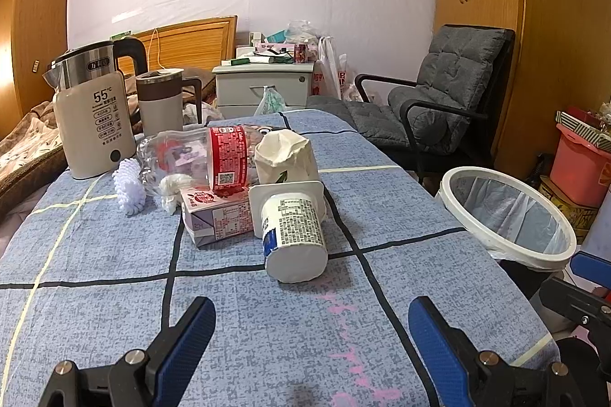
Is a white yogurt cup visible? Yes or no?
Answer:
Yes.
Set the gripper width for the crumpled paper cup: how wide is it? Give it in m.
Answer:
0.052
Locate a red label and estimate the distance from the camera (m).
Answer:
[228, 158], 0.227 metres
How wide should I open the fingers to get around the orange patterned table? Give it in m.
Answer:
Not visible.
